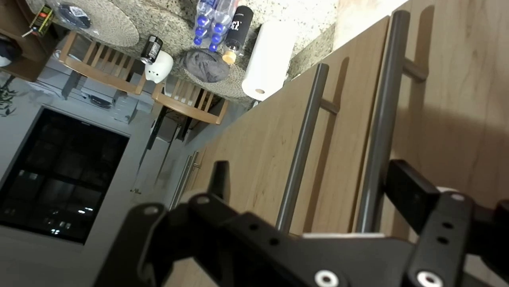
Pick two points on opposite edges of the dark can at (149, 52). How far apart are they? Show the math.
Actual size ~ 12.9 cm
Edges: (145, 63), (157, 37)
Size in the image = sqrt((157 - 145)**2 + (63 - 37)**2) = 29 px
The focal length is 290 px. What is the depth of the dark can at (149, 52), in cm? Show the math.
Depth = focal length * actual size / size in the image = 290 * 12.9 / 29 = 129.0 cm
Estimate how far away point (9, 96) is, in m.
4.039
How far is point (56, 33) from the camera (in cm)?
368.9
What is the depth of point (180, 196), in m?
0.863
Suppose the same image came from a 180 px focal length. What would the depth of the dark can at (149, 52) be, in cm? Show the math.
Depth = focal length * actual size / size in the image = 180 * 12.9 / 29 = 80.1 cm
